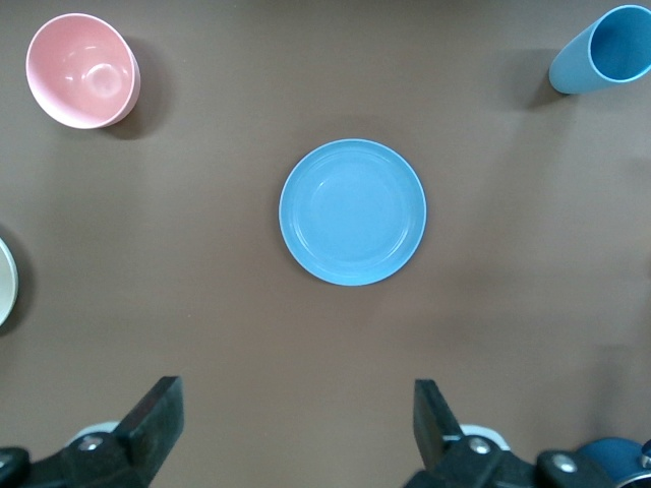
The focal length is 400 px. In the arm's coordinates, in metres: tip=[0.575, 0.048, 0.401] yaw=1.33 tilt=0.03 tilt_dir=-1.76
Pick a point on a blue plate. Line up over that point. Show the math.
Blue plate: at (353, 208)
Spot straight below the gripper: (327, 255)
Offset right in the image: about 0.037 m
Offset up in the image: about 0.064 m
Image right, in the arm's axes = (cos(yaw), sin(yaw)) = (cos(1.33), sin(1.33)) = (0.238, 0.971)
Image up, in the arm's axes = (-sin(yaw), cos(yaw)) = (-0.971, 0.238)
Move = offset right * image right + offset up * image up = 0.037 * (0.238, 0.971) + 0.064 * (-0.971, 0.238) = (-0.053, 0.051) m
New position = tip + move = (0.575, 0.048) + (-0.053, 0.051) = (0.522, 0.099) m
Distance to move = sqrt((-0.053)^2 + 0.051^2) = 0.074 m
Already lined up (within 0.02 m)? 0.074 >= 0.02, so no
